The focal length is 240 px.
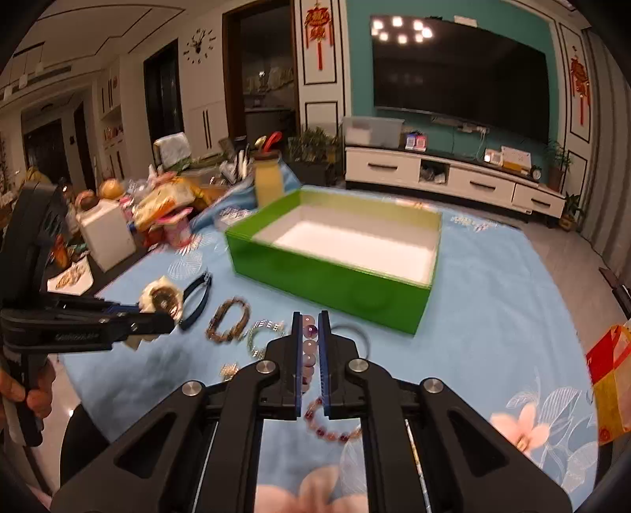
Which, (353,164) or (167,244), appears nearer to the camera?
(167,244)

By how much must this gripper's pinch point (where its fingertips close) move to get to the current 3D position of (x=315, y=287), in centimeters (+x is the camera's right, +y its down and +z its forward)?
(0.3, -0.1, 15.6)

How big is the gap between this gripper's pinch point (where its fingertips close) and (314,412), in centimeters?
11.7

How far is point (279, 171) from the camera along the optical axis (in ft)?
1.77

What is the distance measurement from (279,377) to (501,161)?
230.3cm

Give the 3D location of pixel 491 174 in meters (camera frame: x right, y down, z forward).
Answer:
(1.379, -0.632, 1.413)

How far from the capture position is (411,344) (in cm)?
24.1

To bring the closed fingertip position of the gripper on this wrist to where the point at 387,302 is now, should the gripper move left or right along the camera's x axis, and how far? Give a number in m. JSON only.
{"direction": "right", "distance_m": 0.077}

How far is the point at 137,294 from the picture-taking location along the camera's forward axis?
0.32 m

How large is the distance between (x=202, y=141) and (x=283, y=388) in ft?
10.66

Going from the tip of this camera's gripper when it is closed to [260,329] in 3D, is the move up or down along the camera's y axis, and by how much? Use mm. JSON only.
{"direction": "down", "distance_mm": 49}

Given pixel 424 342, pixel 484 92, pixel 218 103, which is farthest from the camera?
pixel 218 103

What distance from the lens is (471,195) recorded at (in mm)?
1574

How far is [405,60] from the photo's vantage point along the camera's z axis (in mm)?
1396

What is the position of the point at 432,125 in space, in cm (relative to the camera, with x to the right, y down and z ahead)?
(103.3, -112.3, 167.6)

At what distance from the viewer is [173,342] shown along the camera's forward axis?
25.0 cm

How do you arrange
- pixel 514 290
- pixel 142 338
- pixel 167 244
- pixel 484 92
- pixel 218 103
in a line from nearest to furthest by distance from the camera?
pixel 142 338, pixel 514 290, pixel 167 244, pixel 484 92, pixel 218 103

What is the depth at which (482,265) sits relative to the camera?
34.7 centimetres

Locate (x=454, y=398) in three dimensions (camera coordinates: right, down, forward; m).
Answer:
(0.039, 0.039, 0.050)

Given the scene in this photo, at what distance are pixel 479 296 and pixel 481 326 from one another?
0.06 metres

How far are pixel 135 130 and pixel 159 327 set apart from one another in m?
4.01

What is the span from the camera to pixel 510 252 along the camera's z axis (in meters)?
0.37

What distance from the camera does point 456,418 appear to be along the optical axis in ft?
0.15

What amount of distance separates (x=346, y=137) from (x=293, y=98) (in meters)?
2.42

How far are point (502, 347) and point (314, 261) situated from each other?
0.26m

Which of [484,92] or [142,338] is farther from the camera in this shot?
[484,92]

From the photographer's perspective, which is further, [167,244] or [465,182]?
[465,182]
